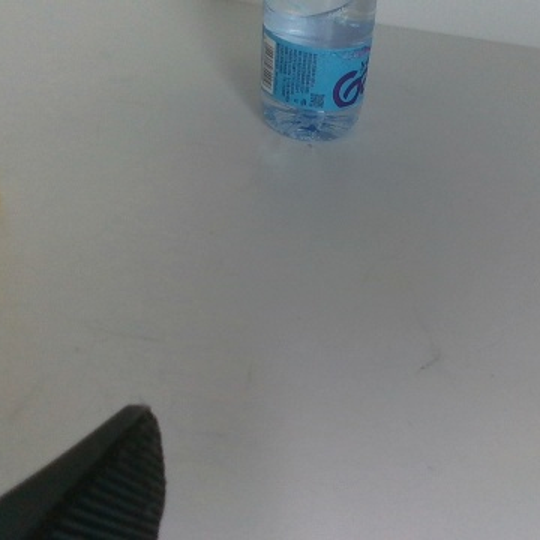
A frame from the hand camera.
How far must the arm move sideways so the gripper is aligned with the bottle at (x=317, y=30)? 2 centimetres to the left
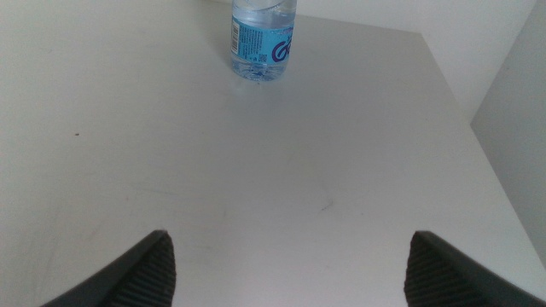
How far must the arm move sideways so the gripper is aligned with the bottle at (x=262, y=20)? 2 centimetres to the left
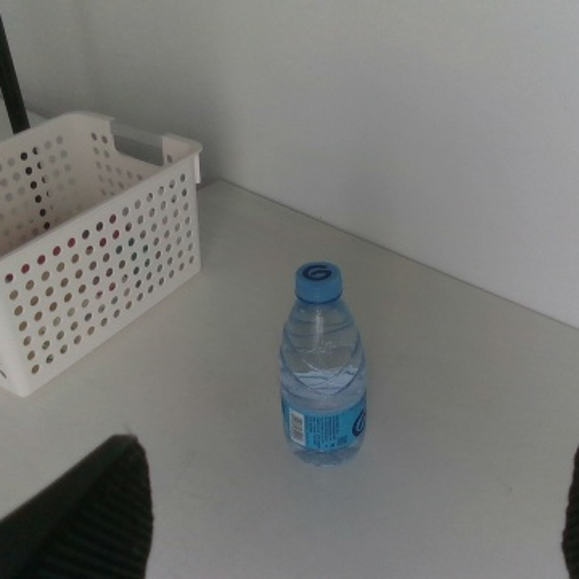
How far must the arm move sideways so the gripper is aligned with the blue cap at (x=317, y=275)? 1 centimetre to the left
